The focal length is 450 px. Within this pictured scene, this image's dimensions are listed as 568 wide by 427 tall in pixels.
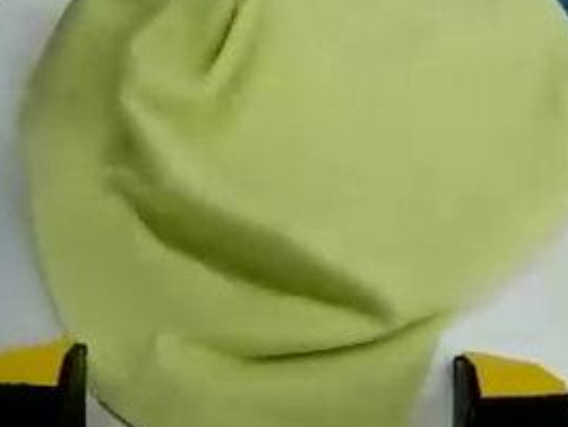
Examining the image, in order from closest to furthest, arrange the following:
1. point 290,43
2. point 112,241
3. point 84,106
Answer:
point 112,241, point 84,106, point 290,43

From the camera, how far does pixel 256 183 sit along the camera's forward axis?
158 millimetres

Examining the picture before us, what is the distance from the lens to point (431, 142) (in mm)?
168

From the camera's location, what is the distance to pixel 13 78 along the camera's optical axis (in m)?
0.220

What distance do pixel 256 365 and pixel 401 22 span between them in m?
0.176

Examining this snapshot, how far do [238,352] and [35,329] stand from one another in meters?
0.074

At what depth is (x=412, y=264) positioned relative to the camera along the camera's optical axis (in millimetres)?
142

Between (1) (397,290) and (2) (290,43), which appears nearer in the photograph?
(1) (397,290)

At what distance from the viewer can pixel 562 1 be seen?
0.705 feet

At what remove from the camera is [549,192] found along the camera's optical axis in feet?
0.492

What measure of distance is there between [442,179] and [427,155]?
12mm

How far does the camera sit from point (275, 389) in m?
0.126

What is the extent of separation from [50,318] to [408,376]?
11.9cm

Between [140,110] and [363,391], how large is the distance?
124 mm

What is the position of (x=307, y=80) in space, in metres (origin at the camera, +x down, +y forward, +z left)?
(-0.057, 0.190, -0.011)

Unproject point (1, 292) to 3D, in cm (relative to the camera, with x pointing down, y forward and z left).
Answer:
(3.4, 14.8, 10.7)

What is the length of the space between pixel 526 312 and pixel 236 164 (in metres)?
0.113

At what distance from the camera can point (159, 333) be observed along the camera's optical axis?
0.136 m

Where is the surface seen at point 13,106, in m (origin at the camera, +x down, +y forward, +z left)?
(-0.053, 0.206, 0.144)

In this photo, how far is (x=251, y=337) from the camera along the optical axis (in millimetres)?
132

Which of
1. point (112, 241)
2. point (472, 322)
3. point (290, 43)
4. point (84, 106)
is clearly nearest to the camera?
point (472, 322)

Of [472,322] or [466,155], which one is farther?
[466,155]

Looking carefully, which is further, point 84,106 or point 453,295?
point 84,106
